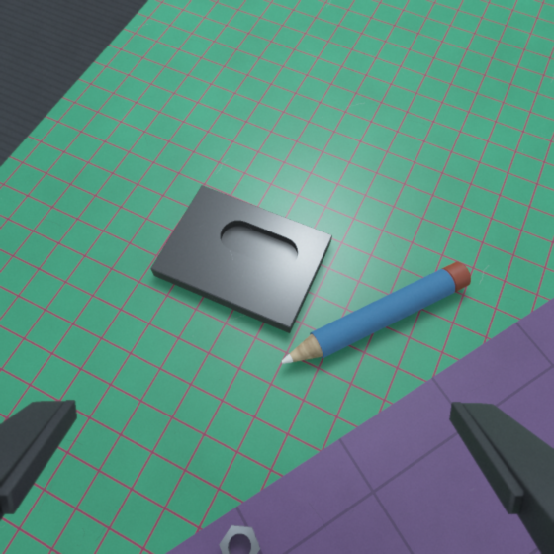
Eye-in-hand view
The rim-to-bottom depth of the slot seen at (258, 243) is 0.7 centimetres.
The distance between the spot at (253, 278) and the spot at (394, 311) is 7.8 centimetres.
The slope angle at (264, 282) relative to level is 0 degrees.
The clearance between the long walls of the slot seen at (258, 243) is 2.1 centimetres.
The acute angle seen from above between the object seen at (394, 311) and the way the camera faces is 63 degrees.
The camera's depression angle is 66 degrees.
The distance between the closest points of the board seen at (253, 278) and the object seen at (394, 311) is 0.9 centimetres.
